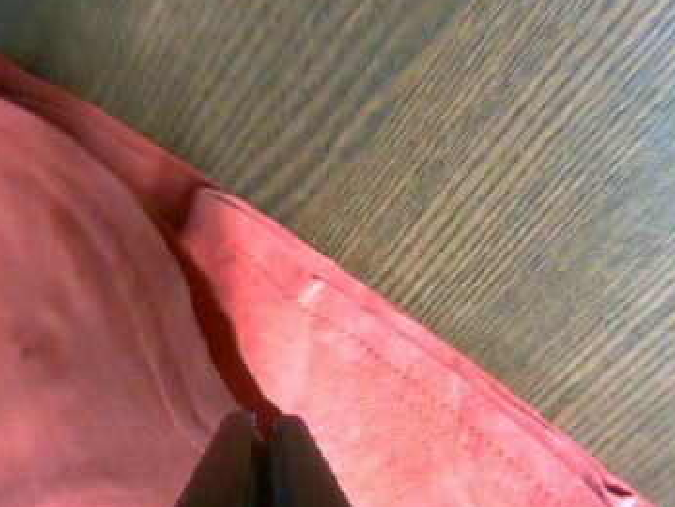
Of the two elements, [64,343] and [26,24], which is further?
[64,343]

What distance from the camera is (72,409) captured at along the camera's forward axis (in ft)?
0.635

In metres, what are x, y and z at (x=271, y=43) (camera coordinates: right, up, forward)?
(-0.016, 0.051, 0.149)

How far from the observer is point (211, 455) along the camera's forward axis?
7.8 centimetres

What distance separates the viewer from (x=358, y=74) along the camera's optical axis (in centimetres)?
14.7

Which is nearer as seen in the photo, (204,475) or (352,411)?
(204,475)

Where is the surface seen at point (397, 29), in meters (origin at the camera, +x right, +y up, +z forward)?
(0.013, 0.051, 0.142)

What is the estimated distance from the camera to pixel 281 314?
0.559 feet

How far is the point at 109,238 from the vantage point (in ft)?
0.567

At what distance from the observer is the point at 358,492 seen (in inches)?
7.14

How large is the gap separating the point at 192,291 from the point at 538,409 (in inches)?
3.71

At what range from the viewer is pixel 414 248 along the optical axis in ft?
0.517

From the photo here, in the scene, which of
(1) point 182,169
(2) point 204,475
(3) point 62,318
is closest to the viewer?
(2) point 204,475

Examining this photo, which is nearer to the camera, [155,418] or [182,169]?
[182,169]

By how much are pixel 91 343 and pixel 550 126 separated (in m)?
0.139

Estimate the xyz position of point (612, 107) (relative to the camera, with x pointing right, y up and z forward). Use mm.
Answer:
(57, 31, 138)

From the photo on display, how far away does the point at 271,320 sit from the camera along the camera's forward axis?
171mm

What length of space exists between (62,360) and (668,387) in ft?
0.539

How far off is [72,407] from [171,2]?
12.7cm

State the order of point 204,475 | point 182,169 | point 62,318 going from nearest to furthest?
point 204,475 < point 182,169 < point 62,318

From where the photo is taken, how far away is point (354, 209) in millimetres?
158

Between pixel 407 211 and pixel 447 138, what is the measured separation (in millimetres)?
20
